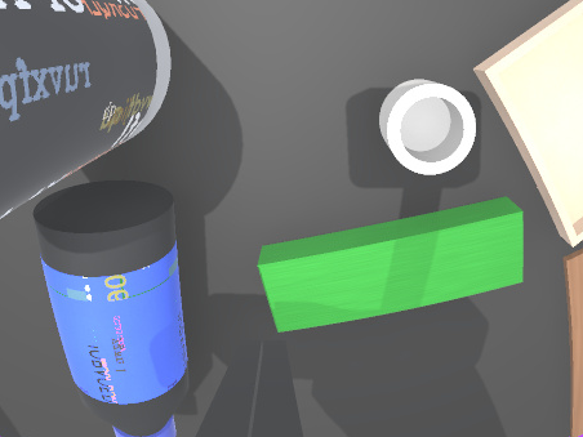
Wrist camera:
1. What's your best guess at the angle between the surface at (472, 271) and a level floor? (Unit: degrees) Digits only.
0
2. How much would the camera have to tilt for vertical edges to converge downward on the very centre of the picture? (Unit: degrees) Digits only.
23
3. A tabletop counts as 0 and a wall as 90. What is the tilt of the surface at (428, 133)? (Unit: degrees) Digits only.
0
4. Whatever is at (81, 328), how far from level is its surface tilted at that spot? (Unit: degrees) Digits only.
5
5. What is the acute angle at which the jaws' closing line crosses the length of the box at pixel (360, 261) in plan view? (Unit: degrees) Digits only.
13
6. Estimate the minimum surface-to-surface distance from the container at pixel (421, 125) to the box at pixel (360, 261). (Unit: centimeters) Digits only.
2.2
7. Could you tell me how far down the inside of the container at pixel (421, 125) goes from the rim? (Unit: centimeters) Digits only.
1.5
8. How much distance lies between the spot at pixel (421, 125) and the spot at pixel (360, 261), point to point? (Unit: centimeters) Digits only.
5.3
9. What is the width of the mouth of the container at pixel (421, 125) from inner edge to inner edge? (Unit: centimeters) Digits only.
2.2
